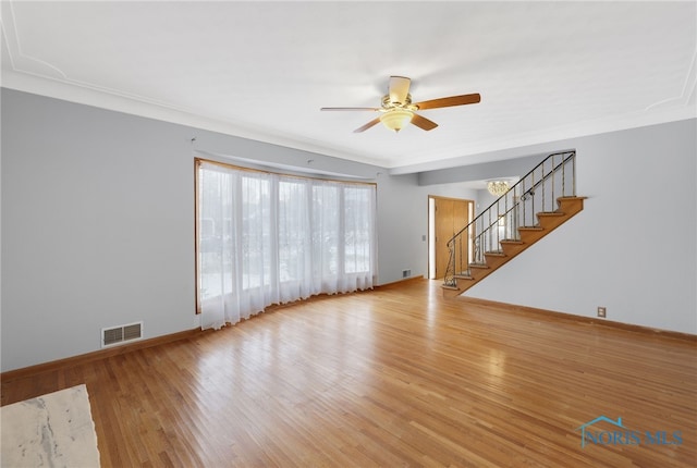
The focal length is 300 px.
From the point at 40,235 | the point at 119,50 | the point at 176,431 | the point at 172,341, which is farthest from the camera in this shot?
the point at 172,341

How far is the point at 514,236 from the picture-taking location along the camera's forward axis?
5512 mm

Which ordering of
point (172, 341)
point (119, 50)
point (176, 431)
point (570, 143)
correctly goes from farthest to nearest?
point (570, 143) > point (172, 341) > point (119, 50) > point (176, 431)

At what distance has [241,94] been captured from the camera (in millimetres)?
3229

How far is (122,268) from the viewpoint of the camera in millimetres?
3326

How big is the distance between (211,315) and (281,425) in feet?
7.97

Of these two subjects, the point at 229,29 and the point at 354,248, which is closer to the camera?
the point at 229,29

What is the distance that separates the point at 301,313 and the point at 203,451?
2918mm

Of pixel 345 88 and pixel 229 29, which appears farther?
pixel 345 88

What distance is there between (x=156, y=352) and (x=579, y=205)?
587cm

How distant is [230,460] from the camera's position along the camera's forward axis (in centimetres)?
180

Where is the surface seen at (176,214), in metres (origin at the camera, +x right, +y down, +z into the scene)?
(-2.13, -0.24, 3.74)

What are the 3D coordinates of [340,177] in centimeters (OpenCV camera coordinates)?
(-17, -115, 617)

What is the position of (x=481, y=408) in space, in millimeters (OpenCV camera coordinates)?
(1015, 1329, 2285)

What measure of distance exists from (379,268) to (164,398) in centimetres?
481

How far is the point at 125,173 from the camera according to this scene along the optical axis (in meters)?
3.36

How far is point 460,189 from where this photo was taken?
8.67 meters

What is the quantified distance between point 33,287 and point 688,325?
23.5 feet

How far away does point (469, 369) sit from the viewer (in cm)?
291

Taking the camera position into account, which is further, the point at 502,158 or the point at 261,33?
the point at 502,158

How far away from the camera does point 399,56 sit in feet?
8.07

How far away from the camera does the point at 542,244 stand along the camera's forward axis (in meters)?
4.71

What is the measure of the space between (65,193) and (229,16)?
2487 mm
